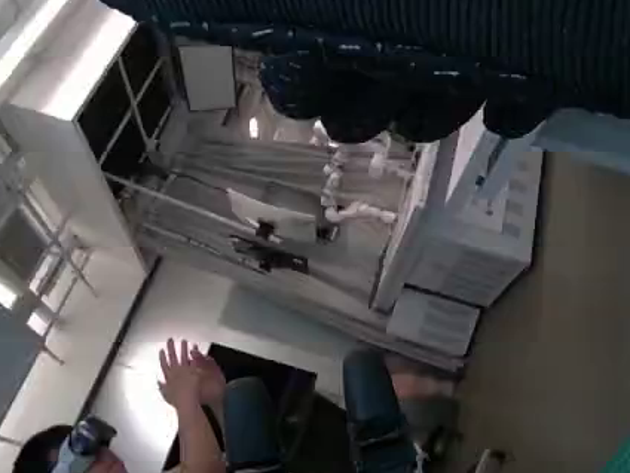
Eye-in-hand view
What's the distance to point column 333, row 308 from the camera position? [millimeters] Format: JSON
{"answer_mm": 4483}
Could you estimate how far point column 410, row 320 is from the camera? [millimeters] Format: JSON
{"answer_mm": 4162}
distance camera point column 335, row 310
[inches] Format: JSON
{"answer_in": 176.4}
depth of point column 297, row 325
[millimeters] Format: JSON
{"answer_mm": 4661}
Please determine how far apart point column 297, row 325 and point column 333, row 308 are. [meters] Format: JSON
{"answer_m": 0.352}
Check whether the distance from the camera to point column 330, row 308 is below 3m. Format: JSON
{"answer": false}
